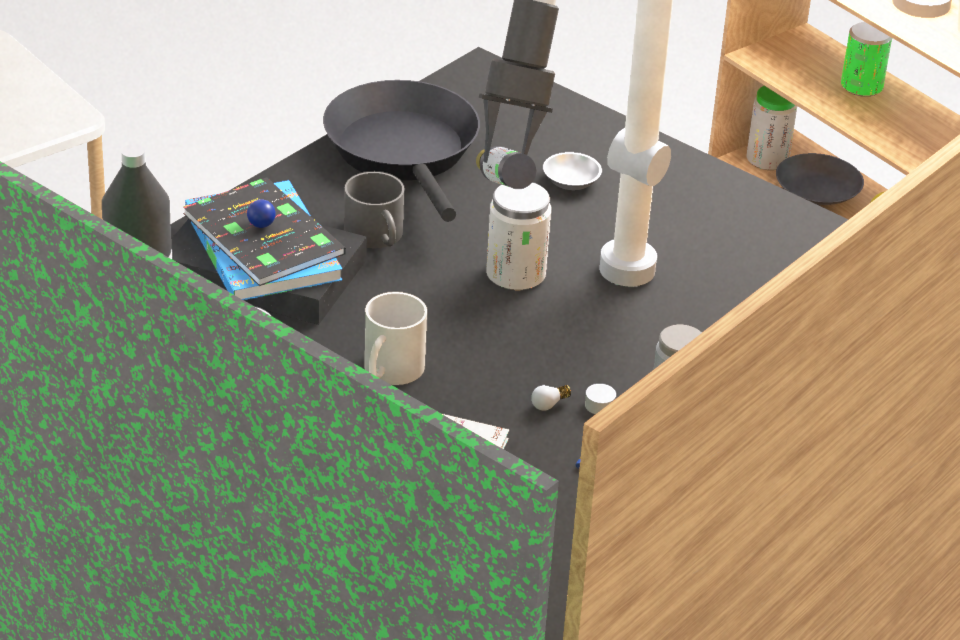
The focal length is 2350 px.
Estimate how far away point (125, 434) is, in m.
2.811
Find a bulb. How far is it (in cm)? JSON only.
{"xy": [549, 396], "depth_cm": 309.2}
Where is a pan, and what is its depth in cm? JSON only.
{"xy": [403, 132], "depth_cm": 362.8}
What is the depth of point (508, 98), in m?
2.913
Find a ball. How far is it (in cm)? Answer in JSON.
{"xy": [261, 213], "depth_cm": 325.6}
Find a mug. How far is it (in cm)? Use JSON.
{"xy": [395, 337], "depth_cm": 309.1}
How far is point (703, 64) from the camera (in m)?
5.416
